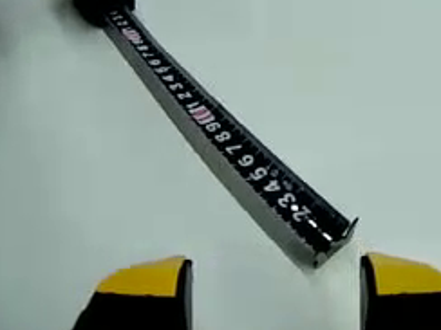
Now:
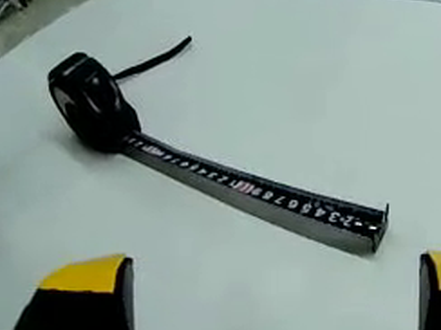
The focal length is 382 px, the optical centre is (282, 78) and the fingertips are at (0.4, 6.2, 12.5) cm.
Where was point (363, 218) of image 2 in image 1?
[321, 220]
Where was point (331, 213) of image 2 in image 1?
[285, 194]
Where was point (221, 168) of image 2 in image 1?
[190, 81]
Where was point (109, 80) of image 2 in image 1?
out of view
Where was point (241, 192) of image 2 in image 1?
[195, 120]
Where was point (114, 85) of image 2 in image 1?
out of view
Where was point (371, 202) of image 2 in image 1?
[339, 204]
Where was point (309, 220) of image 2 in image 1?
[254, 194]
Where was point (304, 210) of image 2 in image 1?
[255, 175]
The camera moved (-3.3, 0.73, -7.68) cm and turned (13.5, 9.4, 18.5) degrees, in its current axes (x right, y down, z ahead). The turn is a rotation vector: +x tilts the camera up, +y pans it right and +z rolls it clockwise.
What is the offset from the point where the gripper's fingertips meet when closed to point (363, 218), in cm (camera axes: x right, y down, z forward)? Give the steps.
Same point in image 1: (321, 220)
Lens distortion: large, but it mostly cancels out here
Without the rotation = (321, 220) rotated by (-13.5, -9.4, -18.5) degrees = (323, 317)
Parallax in y = 317 - 218 = 99 px
Pixels from centre = 317 - 78 = 239 px
Depth = (focal length × move down - pixels from centre × move ahead) / parallax = (382 × 0.73 - 239 × (-7.68)) / 99 = (278.86 - (-1835.52)) / 99 = 2114.38 / 99 = 21.4 cm
Right of the camera ≈ 4.8 cm
Down from the camera ≈ 8.4 cm
Offset = (right, down, depth) - fingertips = (4.8, 8.4, 21.4) - (0.4, 6.2, 12.5) = (4.4, 2.2, 8.9) cm
Between the fingers? no
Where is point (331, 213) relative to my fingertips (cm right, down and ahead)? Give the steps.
Same point in image 1: (285, 194)
Lens distortion: small
Without the rotation = (285, 194) rotated by (-13.5, -9.4, -18.5) degrees = (276, 304)
Parallax in y = 304 - 213 = 91 px
Pixels from centre = 304 - 78 = 226 px
Depth = (focal length × move down - pixels from centre × move ahead) / parallax = (382 × 0.73 - 226 × (-7.68)) / 91 = (278.86 - (-1735.68)) / 91 = 2014.54 / 91 = 22.1 cm
Right of the camera ≈ 3.0 cm
Down from the camera ≈ 8.3 cm
Offset = (right, down, depth) - fingertips = (3.0, 8.3, 22.1) - (0.4, 6.2, 12.5) = (2.6, 2.1, 9.6) cm
Between the fingers? no
